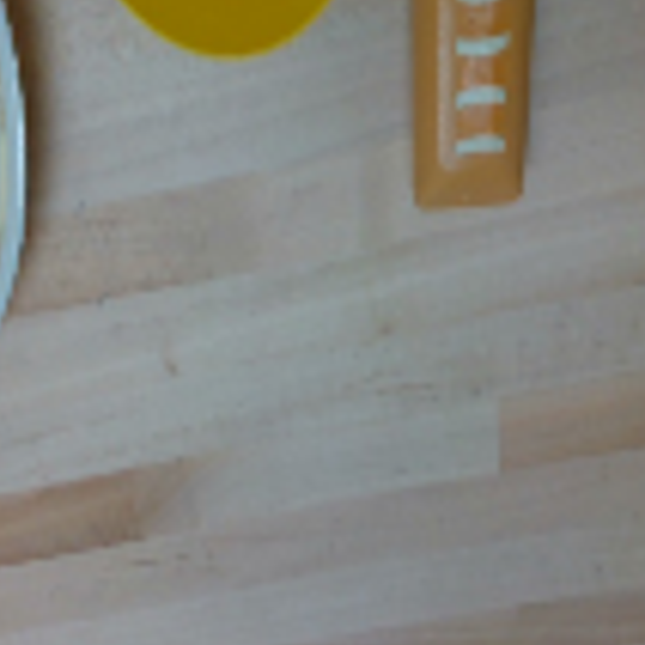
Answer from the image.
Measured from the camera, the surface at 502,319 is 36.3 centimeters away.
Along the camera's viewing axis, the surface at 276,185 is 34.0 centimeters out.
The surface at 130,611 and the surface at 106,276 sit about 15.5 centimeters from each other.
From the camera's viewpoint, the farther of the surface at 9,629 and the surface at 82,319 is the surface at 9,629.
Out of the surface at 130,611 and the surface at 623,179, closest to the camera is the surface at 623,179.
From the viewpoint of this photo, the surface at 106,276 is 35.7 centimeters away.
